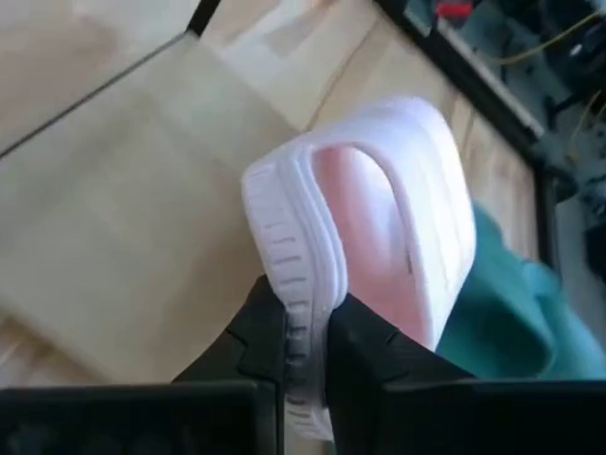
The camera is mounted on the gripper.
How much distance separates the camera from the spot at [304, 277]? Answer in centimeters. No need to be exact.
9 centimeters
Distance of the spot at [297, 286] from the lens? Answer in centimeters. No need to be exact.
9 centimeters
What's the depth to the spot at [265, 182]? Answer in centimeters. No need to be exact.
10 centimeters
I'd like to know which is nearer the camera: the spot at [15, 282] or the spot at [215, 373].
The spot at [215, 373]
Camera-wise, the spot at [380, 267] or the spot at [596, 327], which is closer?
The spot at [380, 267]
